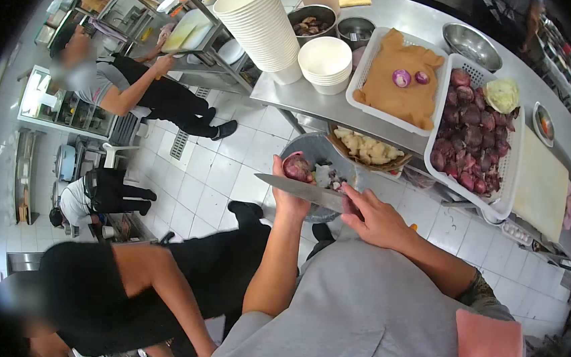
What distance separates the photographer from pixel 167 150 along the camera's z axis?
6.860ft

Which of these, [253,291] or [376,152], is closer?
[253,291]

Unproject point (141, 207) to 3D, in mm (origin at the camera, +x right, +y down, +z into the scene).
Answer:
(-1863, 354, 2179)

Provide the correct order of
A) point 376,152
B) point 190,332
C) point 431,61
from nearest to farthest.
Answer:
point 190,332
point 431,61
point 376,152

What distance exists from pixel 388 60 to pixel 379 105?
0.178 meters

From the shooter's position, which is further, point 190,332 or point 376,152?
point 376,152

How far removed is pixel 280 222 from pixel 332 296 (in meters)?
0.177

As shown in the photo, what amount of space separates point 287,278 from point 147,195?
2.499 meters

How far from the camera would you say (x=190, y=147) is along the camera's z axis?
198.0cm

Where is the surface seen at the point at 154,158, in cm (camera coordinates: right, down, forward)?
(-163.1, -25.9, 218.7)

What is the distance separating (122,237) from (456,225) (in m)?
3.227

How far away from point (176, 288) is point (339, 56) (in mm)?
703

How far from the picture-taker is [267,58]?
472mm

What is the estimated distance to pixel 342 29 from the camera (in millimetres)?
529

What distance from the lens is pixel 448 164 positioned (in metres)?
0.398

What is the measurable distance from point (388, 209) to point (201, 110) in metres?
1.824

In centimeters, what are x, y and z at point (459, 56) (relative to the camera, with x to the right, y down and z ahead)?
(50.2, -37.2, 35.9)

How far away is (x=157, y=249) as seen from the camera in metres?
0.416

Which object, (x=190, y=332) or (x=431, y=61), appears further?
(x=431, y=61)

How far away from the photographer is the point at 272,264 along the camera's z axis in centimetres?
37.5

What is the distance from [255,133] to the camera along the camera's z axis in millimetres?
1706

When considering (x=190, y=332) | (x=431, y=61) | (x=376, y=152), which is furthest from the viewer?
(x=376, y=152)

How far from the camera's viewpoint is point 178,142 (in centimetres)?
206.4
